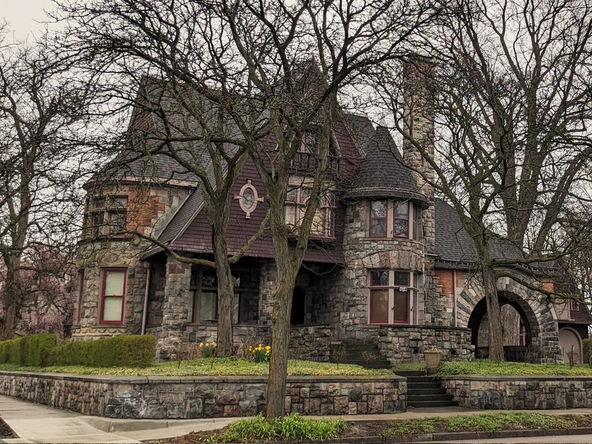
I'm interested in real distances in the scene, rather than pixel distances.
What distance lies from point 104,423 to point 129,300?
1157 centimetres

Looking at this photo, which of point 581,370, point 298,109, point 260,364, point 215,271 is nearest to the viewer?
point 298,109

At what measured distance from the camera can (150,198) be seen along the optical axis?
24.9 m

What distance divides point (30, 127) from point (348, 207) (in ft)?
39.8

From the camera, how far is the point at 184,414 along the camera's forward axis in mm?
13816

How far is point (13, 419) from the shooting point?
14.2 metres

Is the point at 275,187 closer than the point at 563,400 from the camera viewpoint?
Yes

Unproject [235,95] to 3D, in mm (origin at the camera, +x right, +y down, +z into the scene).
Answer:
(-1185, -2473, 13288)

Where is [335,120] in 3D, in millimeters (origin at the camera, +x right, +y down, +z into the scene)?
(886, -2293, 15413)

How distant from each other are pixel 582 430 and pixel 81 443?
31.7 feet

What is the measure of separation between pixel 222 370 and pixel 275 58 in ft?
22.7

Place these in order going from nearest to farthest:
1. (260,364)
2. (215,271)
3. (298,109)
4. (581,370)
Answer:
(298,109)
(260,364)
(581,370)
(215,271)

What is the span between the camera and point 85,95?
43.4 feet

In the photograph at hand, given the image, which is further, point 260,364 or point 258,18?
point 260,364

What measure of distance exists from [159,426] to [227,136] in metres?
7.38

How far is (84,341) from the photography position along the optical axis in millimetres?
18866

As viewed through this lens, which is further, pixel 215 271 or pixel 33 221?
pixel 215 271

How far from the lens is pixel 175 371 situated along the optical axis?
14836 millimetres

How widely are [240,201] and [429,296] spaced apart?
25.7 ft

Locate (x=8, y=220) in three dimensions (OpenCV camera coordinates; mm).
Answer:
(-9230, -42, 21968)

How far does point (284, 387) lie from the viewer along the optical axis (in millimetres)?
11839

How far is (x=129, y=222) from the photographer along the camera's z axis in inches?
874

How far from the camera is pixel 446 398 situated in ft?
58.9
